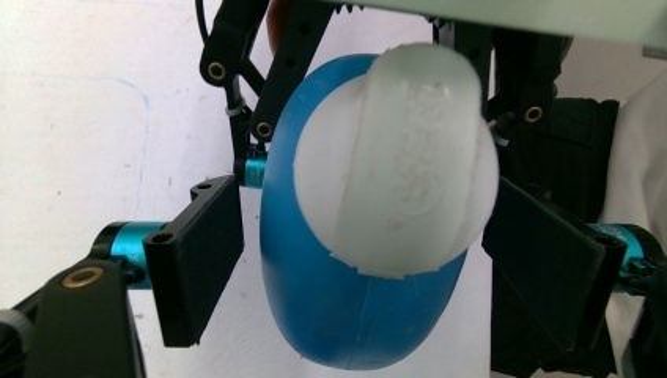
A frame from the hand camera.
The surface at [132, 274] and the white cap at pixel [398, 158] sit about 63 mm from each other.
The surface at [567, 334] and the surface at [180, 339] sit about 84 mm from each other.
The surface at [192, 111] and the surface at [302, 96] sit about 239 mm from each other.
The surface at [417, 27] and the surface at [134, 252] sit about 300 mm from each other.
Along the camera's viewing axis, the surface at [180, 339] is 74 mm out.
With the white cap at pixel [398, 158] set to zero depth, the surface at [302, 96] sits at 27 mm.
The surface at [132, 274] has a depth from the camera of 75 mm.
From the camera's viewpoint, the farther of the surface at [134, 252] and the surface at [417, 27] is the surface at [417, 27].
